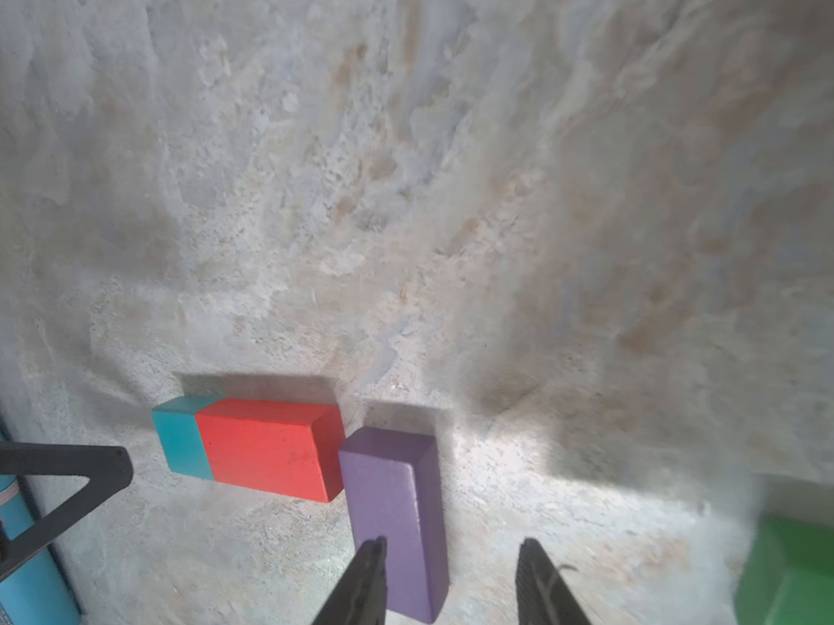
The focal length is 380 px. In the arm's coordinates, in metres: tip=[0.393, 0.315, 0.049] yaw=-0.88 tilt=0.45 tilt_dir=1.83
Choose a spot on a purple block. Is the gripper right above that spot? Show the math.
Purple block: pixel (386, 486)
Spot straight below the gripper: (492, 477)
Offset right in the picture ≈ -0.030 m
Offset up in the picture ≈ -0.001 m
Picture right, in the arm's axes = (cos(yaw), sin(yaw)) = (cos(-0.88), sin(-0.88)) = (0.637, -0.771)
Picture up, in the arm's axes = (-sin(yaw), cos(yaw)) = (0.771, 0.637)
Move = offset right × picture right + offset up × picture up = -0.030 × (0.637, -0.771) + (-0.001) × (0.771, 0.637) = (-0.020, 0.022) m
Goal = tip + move = (0.393, 0.315) + (-0.020, 0.022) = (0.373, 0.337) m
Length of the move = √((-0.020)² + 0.022²) = 0.030 m
Lined up (within 0.02 m)? 0.030 ≥ 0.02, so no
